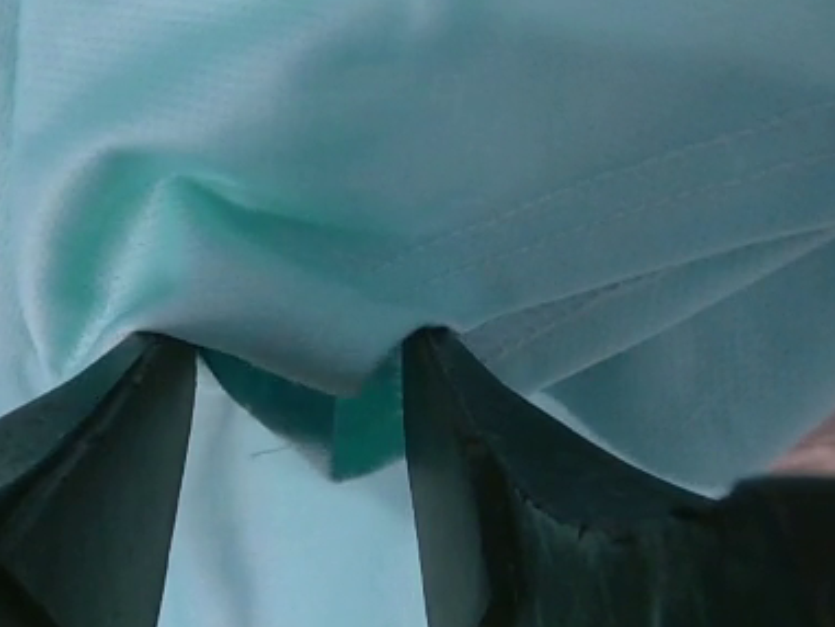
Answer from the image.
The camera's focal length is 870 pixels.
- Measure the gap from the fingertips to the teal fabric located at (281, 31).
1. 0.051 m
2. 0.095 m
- 1
